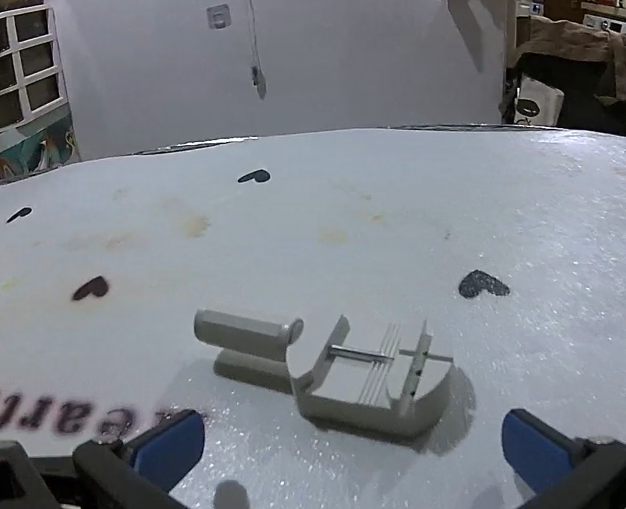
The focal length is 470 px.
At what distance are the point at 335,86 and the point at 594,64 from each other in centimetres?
60.1

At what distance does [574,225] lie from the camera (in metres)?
0.274

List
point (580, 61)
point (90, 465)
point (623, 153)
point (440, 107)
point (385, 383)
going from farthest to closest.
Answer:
point (440, 107) → point (580, 61) → point (623, 153) → point (385, 383) → point (90, 465)

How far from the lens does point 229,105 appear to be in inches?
43.54

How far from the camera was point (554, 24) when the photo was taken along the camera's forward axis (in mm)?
834

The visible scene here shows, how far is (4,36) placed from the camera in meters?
0.833

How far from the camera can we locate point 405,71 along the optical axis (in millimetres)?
1017

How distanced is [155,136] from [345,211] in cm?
98.7

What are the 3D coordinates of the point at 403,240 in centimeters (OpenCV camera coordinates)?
(5.4, -0.9, 27.9)

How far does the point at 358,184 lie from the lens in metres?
0.353

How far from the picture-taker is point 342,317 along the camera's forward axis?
0.193 metres

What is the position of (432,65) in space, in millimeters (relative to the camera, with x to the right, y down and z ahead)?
(266, -445, 1001)

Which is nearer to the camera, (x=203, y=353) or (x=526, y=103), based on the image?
(x=203, y=353)

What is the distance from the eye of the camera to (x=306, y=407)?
172 millimetres

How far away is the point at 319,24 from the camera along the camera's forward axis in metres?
0.986

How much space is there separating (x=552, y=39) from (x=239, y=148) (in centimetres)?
79.3

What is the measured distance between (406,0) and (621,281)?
921mm

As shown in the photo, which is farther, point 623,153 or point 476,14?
point 476,14

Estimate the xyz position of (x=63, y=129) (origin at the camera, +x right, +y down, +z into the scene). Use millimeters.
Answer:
(-683, -349, 1115)

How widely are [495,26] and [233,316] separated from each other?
1022 millimetres

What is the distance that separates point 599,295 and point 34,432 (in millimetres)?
290

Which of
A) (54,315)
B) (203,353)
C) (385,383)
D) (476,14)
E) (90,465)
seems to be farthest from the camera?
(476,14)
